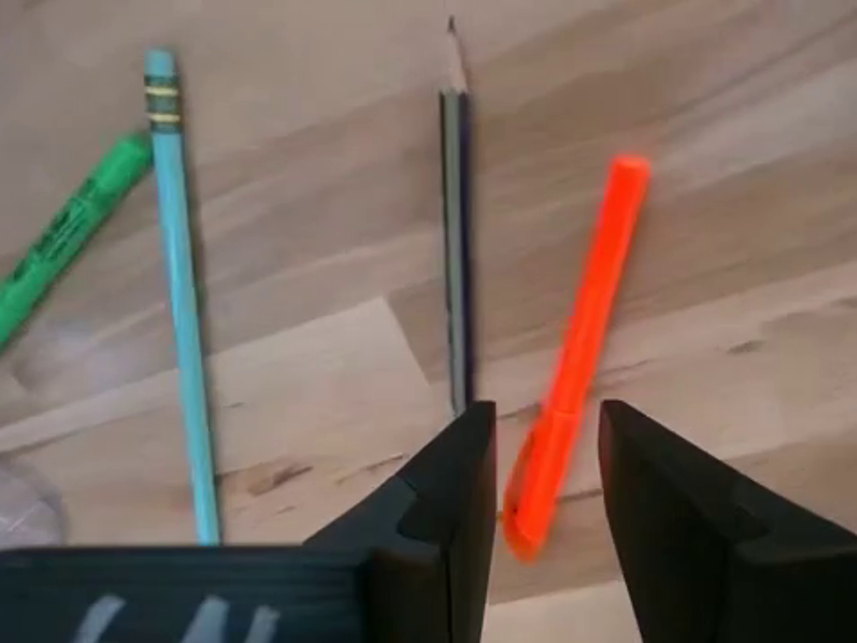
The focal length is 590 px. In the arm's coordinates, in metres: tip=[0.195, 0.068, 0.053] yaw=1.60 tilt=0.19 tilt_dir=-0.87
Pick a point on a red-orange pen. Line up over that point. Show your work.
Red-orange pen: at (543, 460)
Spot straight below the gripper: (572, 280)
Error right in the image ≈ -0.005 m
Error up in the image ≈ -0.061 m
Image right, in the arm's axes = (cos(yaw), sin(yaw)) = (cos(1.60), sin(1.60)) = (-0.029, 1.000)
Image up, in the arm's axes = (-sin(yaw), cos(yaw)) = (-1.000, -0.029)
Move = error right · image right + error up · image up = -0.005 · (-0.029, 1.000) + (-0.061) · (-1.000, -0.029) = (0.061, -0.003) m
Goal = tip + move = (0.195, 0.068) + (0.061, -0.003) = (0.256, 0.065) m
Distance to move = √(0.061² + (-0.003)²) = 0.061 m
Lined up to begin with (within 0.02 m)? 0.061 ≥ 0.02, so no
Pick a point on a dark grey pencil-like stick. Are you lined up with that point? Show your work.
Dark grey pencil-like stick: at (455, 92)
Spot straight below the gripper: (572, 280)
Error right in the image ≈ -0.033 m
Error up in the image ≈ 0.051 m
Image right, in the arm's axes = (cos(yaw), sin(yaw)) = (cos(1.60), sin(1.60)) = (-0.029, 1.000)
Image up, in the arm's axes = (-sin(yaw), cos(yaw)) = (-1.000, -0.029)
Move = error right · image right + error up · image up = -0.033 · (-0.029, 1.000) + 0.051 · (-1.000, -0.029) = (-0.050, -0.034) m
Goal = tip + move = (0.195, 0.068) + (-0.050, -0.034) = (0.145, 0.034) m
Distance to move = √((-0.050)² + (-0.034)²) = 0.060 m
Lined up (within 0.02 m)? 0.060 ≥ 0.02, so no
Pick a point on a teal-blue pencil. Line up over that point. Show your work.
Teal-blue pencil: at (162, 90)
Spot straight below the gripper: (572, 280)
Error right in the image ≈ -0.112 m
Error up in the image ≈ 0.050 m
Image right, in the arm's axes = (cos(yaw), sin(yaw)) = (cos(1.60), sin(1.60)) = (-0.029, 1.000)
Image up, in the arm's axes = (-sin(yaw), cos(yaw)) = (-1.000, -0.029)
Move = error right · image right + error up · image up = -0.112 · (-0.029, 1.000) + 0.050 · (-1.000, -0.029) = (-0.047, -0.113) m
Goal = tip + move = (0.195, 0.068) + (-0.047, -0.113) = (0.148, -0.045) m
Distance to move = √((-0.047)² + (-0.113)²) = 0.122 m
Lined up to begin with (within 0.02 m)? 0.122 ≥ 0.02, so no
